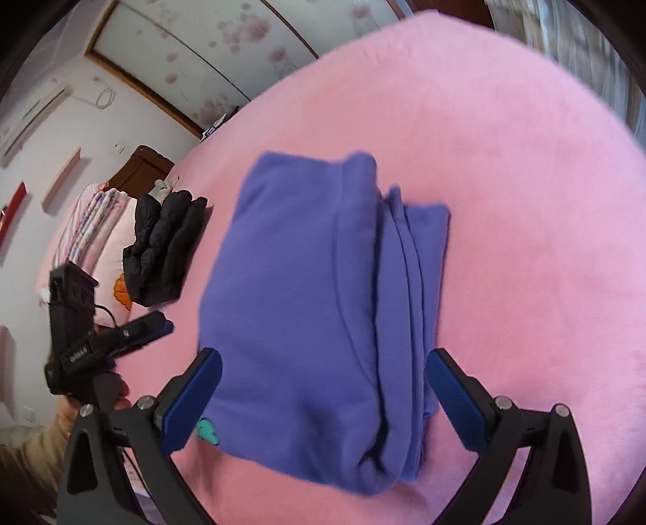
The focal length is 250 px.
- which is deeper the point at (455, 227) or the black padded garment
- The black padded garment.
